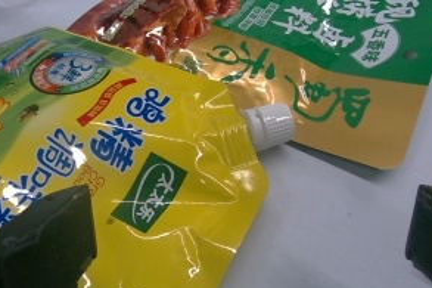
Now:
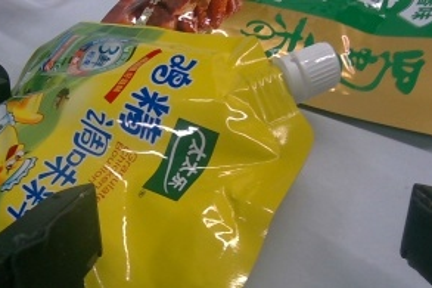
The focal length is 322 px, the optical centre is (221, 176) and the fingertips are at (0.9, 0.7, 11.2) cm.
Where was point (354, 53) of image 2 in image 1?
[310, 86]
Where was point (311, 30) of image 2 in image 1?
[273, 60]
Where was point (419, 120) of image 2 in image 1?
[363, 152]
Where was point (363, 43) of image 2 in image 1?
[318, 77]
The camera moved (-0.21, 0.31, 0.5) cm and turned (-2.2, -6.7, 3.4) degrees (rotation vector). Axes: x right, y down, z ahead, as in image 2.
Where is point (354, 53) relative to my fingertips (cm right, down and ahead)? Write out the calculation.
Match in image 1: (310, 86)
Lens distortion: small
Without the rotation = (310, 86) rotated by (2.2, 6.7, -3.4) degrees = (347, 62)
Parallax in y = 62 - 53 = 9 px, too small to triangulate
Estimated depth ≈ 16.8 cm
Right of the camera = (x - centre x) · depth / focal length = (354 - 221) · 16.8 / 322 = 6.9 cm
Down from the camera = (y - centre y) · depth / focal length = (53 - 176) · 16.8 / 322 = -6.4 cm
Offset = (right, down, depth) - fingertips = (6.9, -6.4, 16.8) - (0.9, 0.7, 11.2) = (6.0, -7.1, 5.6) cm
Between the fingers? no
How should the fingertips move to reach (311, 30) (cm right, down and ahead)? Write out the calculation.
Match in image 1: (273, 60)
Lens distortion: small
Without the rotation = (273, 60) rotated by (2.2, 6.7, -3.4) degrees = (306, 39)
Parallax in y = 39 - 30 = 9 px, too small to triangulate
Estimated depth ≈ 17.9 cm
Right of the camera = (x - centre x) · depth / focal length = (311 - 221) · 17.9 / 322 = 5.0 cm
Down from the camera = (y - centre y) · depth / focal length = (30 - 176) · 17.9 / 322 = -8.1 cm
Offset = (right, down, depth) - fingertips = (5.0, -8.1, 17.9) - (0.9, 0.7, 11.2) = (4.1, -8.8, 6.7) cm
Between the fingers? no
